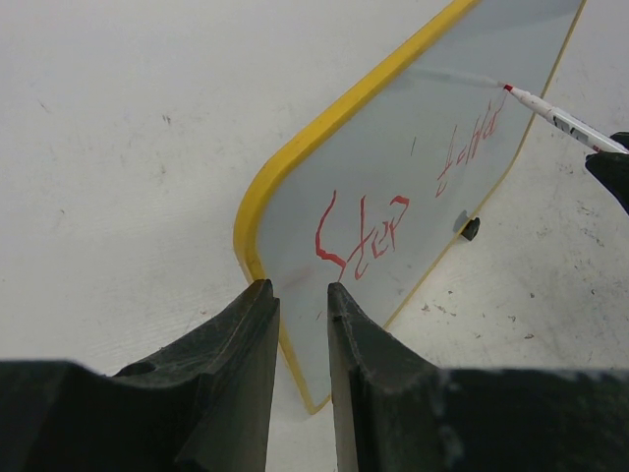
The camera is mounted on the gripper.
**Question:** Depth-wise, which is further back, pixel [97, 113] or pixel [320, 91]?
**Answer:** Pixel [320, 91].

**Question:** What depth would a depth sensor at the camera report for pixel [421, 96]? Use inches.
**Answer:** 7 in.

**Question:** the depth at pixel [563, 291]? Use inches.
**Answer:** 18 in.

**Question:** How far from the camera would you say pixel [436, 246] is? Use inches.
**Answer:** 15 in.

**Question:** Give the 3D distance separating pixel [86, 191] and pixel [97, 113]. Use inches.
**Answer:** 3 in.

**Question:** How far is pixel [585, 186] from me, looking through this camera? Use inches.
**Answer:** 20 in.

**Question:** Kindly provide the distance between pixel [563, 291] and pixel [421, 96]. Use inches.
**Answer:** 15 in.

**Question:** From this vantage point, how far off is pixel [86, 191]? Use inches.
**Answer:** 16 in.

